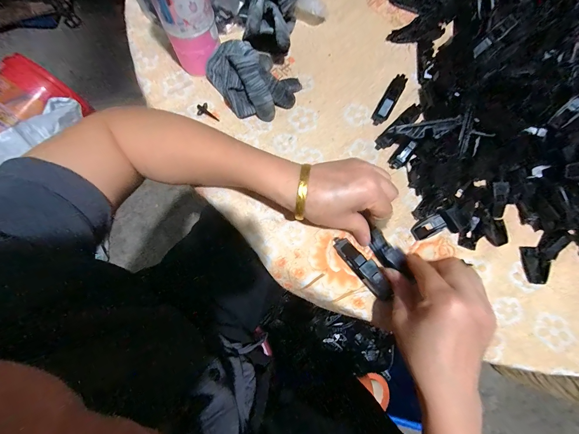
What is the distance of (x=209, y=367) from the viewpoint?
0.29 m

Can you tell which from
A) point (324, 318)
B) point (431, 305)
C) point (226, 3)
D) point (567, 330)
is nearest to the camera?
point (431, 305)

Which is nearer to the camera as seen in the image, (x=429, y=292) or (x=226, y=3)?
(x=429, y=292)

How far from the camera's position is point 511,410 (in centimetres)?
87.9

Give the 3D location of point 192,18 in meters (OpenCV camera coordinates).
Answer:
(-0.101, -0.208, 0.275)

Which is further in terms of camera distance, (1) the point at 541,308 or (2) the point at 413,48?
(2) the point at 413,48

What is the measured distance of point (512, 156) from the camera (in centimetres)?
30.6

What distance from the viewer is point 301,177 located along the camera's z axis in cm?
24.2

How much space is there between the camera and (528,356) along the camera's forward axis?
0.886 feet

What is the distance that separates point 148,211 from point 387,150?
1.01 meters

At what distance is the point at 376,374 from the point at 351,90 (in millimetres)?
688

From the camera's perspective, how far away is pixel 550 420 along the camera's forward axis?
2.741 ft

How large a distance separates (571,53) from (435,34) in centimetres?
16.0

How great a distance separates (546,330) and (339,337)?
65.5cm

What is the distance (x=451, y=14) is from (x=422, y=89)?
0.14 metres

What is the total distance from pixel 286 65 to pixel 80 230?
314 mm

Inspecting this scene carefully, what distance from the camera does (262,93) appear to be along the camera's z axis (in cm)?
31.4

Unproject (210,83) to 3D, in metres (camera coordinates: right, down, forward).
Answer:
(-0.102, -0.173, 0.340)

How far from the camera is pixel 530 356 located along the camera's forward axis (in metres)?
0.27

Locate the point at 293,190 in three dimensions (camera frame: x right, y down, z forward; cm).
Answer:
(0.4, -2.5, 24.5)

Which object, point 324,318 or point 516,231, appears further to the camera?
point 324,318

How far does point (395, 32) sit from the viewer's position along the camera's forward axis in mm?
372

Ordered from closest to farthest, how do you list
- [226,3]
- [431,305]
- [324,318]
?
1. [431,305]
2. [226,3]
3. [324,318]
